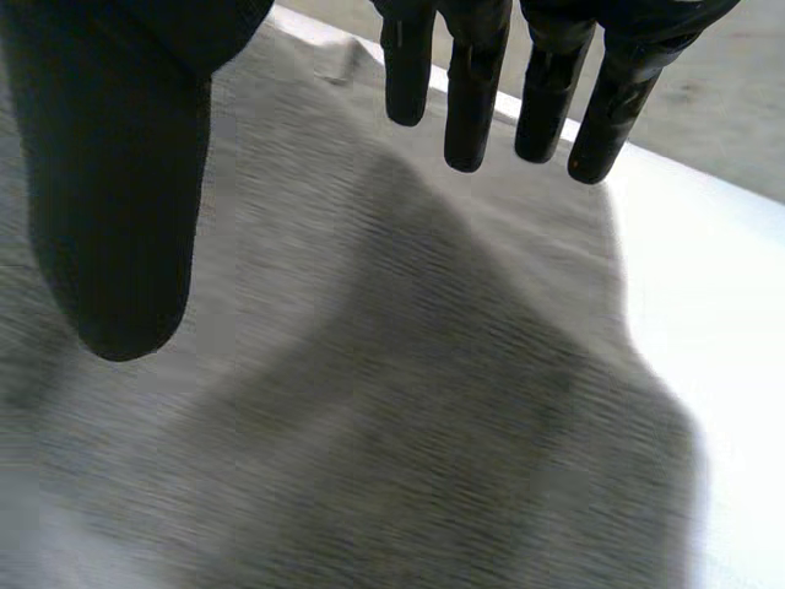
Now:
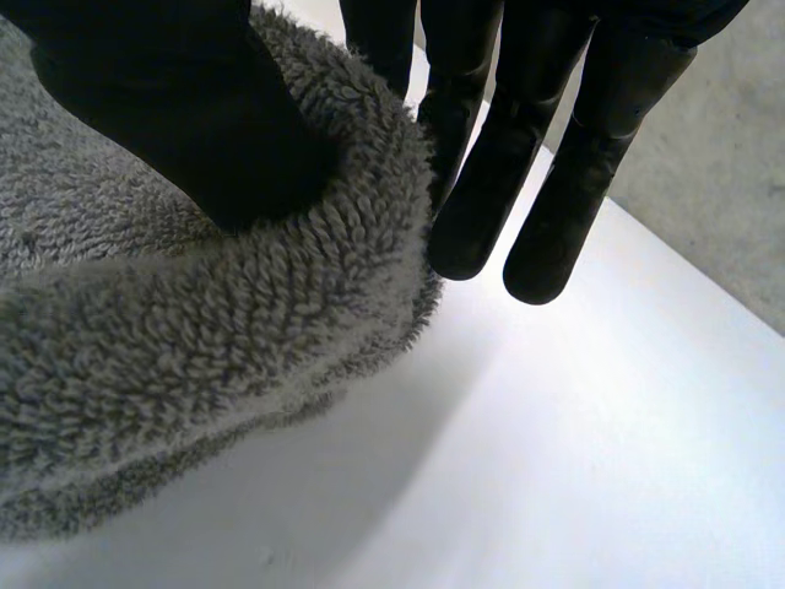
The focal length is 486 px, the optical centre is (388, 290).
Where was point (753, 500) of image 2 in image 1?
out of view
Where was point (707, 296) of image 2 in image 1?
out of view
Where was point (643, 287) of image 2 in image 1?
out of view
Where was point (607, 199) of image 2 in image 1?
[723, 182]
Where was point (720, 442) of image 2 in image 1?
out of view
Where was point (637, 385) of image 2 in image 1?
out of view
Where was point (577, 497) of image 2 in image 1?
out of view
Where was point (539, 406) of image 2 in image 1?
[780, 377]
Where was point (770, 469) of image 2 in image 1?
out of view
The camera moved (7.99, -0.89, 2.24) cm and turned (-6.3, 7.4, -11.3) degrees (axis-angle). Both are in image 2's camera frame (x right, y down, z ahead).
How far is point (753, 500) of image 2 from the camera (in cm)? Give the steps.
Same point in image 1: out of view, so can't triangulate
Depth by eye ≈ 29.0 cm
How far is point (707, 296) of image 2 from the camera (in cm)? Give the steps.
Same point in image 1: out of view, so can't triangulate
Depth by eye ≈ 50.1 cm
